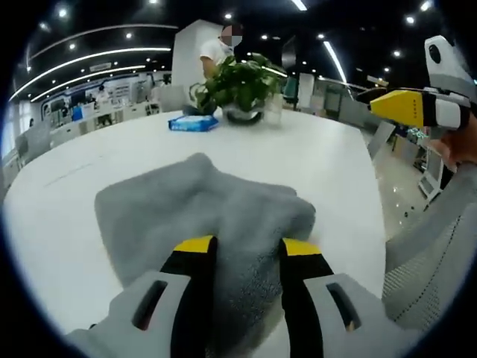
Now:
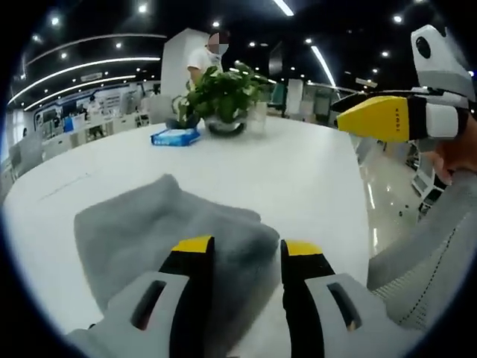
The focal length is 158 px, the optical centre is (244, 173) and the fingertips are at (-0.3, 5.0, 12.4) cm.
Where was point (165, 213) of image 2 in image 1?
[200, 190]
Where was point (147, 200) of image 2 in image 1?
[180, 176]
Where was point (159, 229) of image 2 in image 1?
[195, 206]
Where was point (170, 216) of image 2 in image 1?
[206, 193]
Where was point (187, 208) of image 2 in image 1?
[223, 186]
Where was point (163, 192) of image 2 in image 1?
[198, 168]
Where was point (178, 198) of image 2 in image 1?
[213, 176]
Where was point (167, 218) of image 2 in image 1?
[203, 195]
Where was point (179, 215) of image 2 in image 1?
[215, 192]
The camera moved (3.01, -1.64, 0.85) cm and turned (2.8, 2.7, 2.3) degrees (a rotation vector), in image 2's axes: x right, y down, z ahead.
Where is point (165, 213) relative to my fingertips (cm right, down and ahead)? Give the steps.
Match in image 1: (200, 190)
Lens distortion: too large to triangulate
Depth ≈ 14.7 cm
Right of the camera ≈ -8.4 cm
Down from the camera ≈ 4.3 cm
From the fingertips = (right, down, depth) - fingertips = (-8.4, 4.3, 14.7) - (-0.3, 5.0, 12.4) = (-8.1, -0.7, 2.3) cm
If I closed now, would that point be between the fingertips? no
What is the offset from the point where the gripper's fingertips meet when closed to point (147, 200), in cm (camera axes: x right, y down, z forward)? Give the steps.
Match in image 1: (180, 176)
Lens distortion: too large to triangulate
Depth ≈ 15.0 cm
Right of the camera ≈ -10.7 cm
Down from the camera ≈ 3.0 cm
From the fingertips = (right, down, depth) - fingertips = (-10.7, 3.0, 15.0) - (-0.3, 5.0, 12.4) = (-10.4, -2.0, 2.6) cm
If I closed now, would that point be between the fingertips? no
